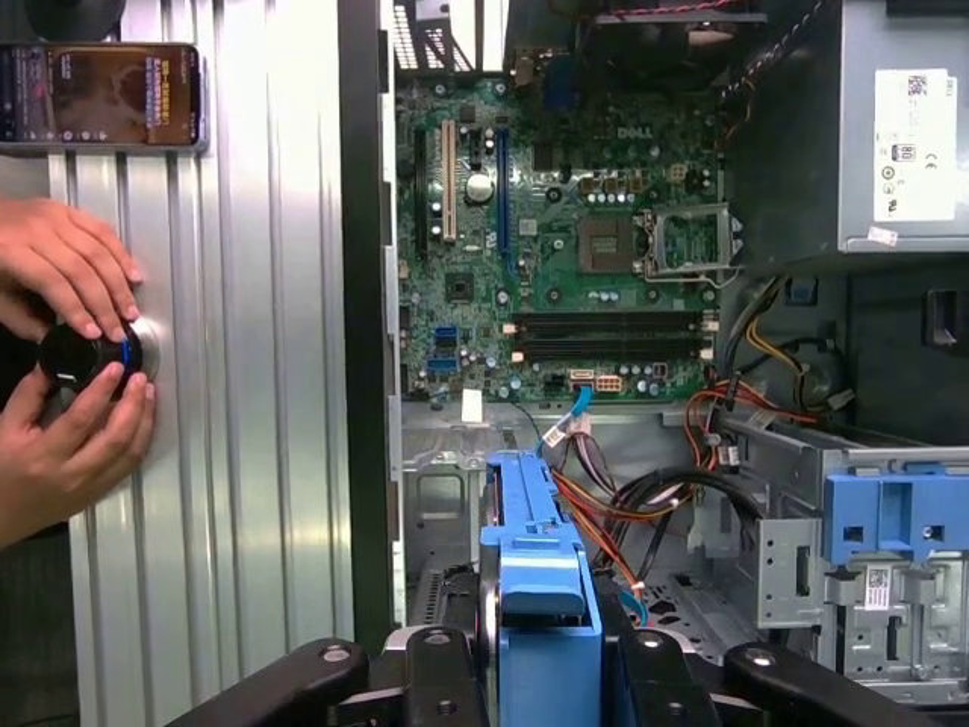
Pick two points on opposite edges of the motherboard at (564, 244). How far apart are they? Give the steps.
Physical size ≈ 21.2 cm
Edge pixels: (564, 112), (564, 397)
Size in the image = 397 - 112 = 285 px
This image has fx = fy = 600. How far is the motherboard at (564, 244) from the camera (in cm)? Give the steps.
Depth = focal length × physical size / size in the image = 600 × 21.2 / 285 = 44.6 cm
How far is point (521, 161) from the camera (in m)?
0.446
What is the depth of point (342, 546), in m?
0.483
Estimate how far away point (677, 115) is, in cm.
44.4
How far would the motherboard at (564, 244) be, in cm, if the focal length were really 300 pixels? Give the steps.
Depth = focal length × physical size / size in the image = 300 × 21.2 / 285 = 22.3 cm
